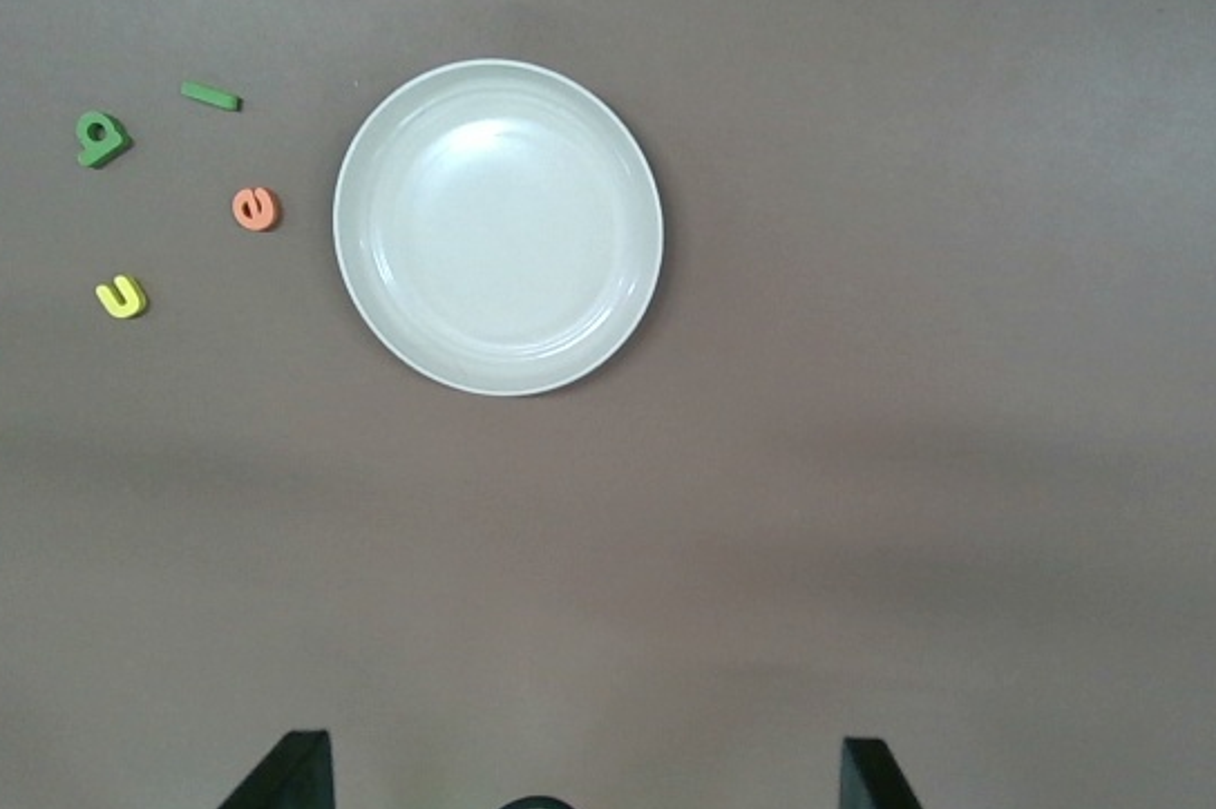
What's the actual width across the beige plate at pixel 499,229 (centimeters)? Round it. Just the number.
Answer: 20
